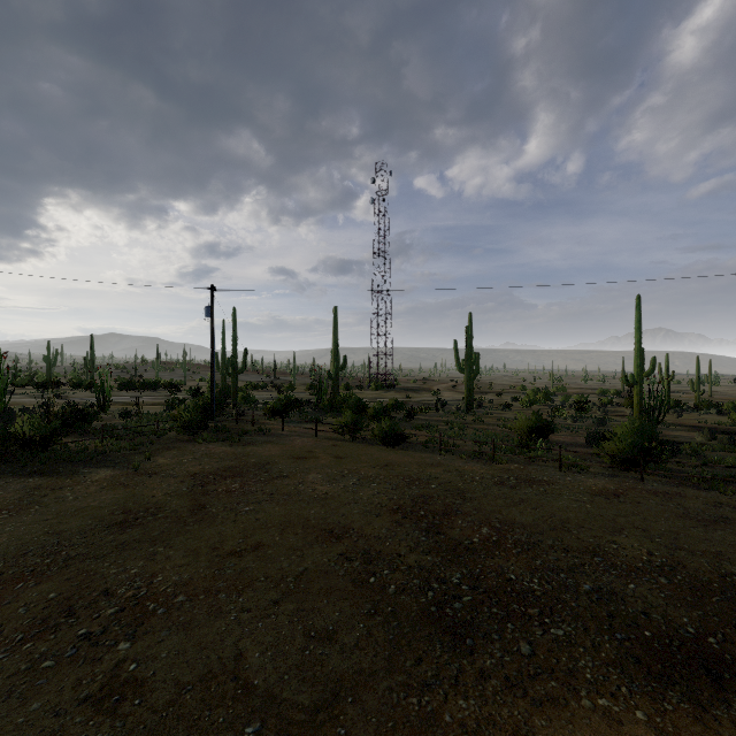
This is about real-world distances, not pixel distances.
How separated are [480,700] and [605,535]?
5.77 m

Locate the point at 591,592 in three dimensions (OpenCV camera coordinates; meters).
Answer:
(3.67, 3.69, 6.04)

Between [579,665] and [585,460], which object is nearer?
[579,665]

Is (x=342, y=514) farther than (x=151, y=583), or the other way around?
(x=342, y=514)

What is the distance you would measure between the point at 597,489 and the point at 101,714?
13.0m

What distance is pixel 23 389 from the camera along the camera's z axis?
192 feet

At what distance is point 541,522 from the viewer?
8836 mm

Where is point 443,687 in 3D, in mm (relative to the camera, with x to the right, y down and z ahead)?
(870, 3686, 4250)

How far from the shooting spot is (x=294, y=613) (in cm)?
551

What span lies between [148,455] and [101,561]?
858 cm

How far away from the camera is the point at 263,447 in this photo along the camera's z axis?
17844 mm

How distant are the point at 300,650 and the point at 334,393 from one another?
91.5ft

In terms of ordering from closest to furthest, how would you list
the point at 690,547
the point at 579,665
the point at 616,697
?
the point at 616,697 → the point at 579,665 → the point at 690,547

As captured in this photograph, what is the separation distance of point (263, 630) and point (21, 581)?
476 centimetres

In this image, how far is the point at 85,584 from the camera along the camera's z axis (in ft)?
20.7

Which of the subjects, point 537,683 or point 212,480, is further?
point 212,480

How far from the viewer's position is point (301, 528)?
8.47 metres

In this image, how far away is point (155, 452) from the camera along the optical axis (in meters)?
16.2

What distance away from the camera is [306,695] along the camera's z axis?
163 inches

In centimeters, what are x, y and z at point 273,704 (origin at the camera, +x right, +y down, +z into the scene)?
(-104, 370, 405)

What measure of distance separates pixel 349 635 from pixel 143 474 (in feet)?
35.7

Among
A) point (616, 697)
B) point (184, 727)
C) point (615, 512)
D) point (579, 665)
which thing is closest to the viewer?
point (184, 727)

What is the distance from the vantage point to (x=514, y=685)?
429 centimetres
